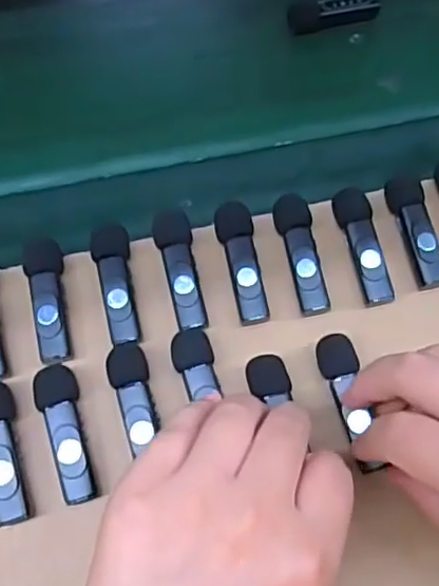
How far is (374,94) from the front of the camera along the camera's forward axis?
1.342 ft

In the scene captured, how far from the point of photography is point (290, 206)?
33.1 centimetres

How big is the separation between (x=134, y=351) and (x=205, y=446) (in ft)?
0.303

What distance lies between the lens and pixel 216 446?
0.743 feet

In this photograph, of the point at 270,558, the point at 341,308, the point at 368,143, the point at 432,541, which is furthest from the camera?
the point at 368,143

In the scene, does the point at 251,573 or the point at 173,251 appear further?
the point at 173,251

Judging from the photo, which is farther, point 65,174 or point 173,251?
point 65,174

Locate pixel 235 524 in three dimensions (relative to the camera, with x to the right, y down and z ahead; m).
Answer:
(0.005, 0.075, 0.203)

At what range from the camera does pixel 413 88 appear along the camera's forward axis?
403 mm

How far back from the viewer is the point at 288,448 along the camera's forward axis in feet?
0.754

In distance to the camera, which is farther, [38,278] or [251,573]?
[38,278]

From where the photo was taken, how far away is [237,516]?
8.08 inches

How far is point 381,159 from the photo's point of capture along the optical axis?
0.375m

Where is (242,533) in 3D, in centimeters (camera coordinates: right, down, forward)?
(0.7, 7.7, 20.1)

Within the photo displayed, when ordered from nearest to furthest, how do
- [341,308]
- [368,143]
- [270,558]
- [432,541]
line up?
[270,558] → [432,541] → [341,308] → [368,143]

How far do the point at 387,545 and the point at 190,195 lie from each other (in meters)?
0.218

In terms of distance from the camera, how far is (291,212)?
329mm

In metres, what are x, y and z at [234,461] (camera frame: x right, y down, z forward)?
(0.006, 0.060, 0.222)

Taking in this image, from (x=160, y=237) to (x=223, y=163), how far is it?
0.090 metres

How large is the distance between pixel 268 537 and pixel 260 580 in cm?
1.3

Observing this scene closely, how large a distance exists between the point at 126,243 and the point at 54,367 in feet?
0.240

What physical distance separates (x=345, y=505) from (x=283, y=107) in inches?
11.16

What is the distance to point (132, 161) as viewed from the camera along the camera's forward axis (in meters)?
0.401
